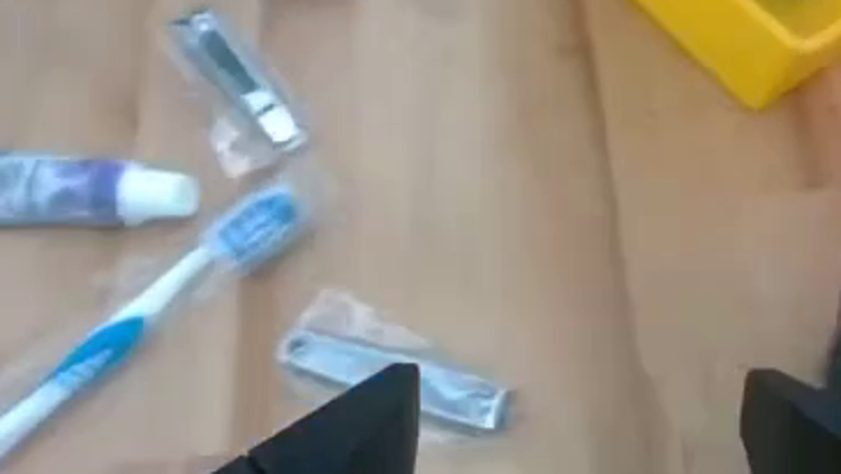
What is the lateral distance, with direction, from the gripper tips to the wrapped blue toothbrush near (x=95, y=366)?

Left 15.4 cm.

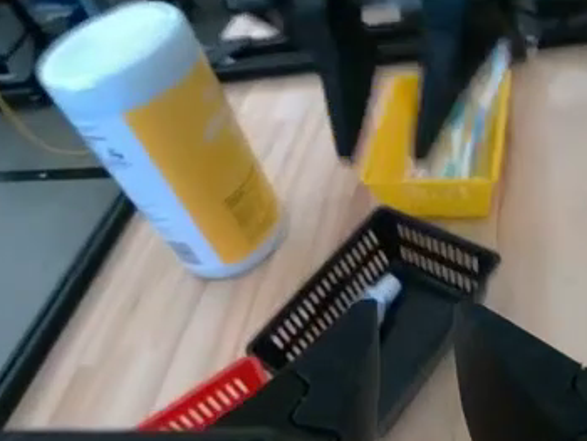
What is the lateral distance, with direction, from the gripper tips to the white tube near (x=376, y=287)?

Left 0.5 cm.

